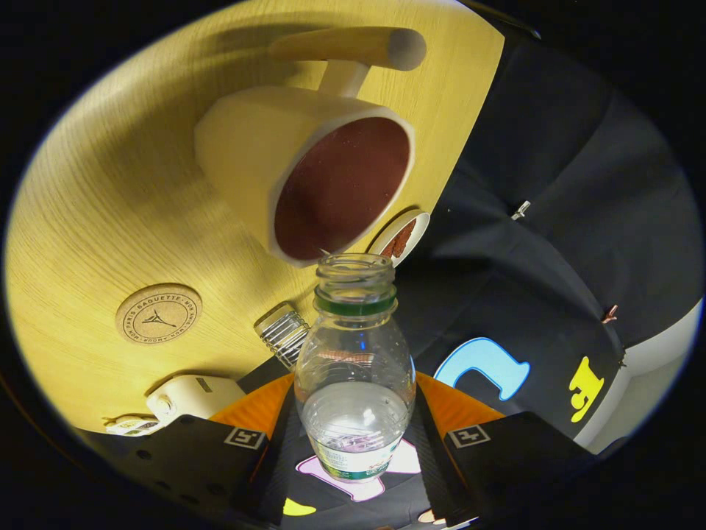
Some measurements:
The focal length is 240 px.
> is the spot at [335, 357] more distant from the lens than the small white dish at [400, 237]
1) No
2) Yes
1
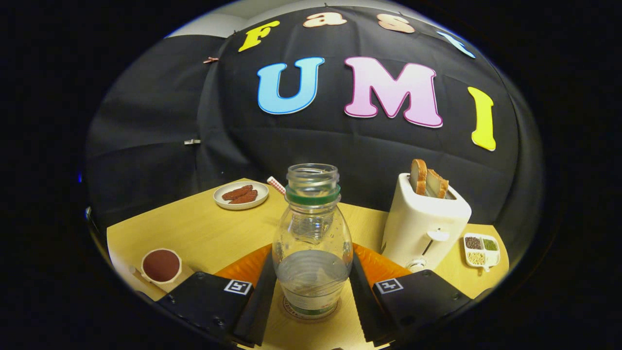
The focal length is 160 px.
> is the white toaster at [423, 224] more distant from the lens than the orange mat at [379, 265]
1) No
2) Yes
2
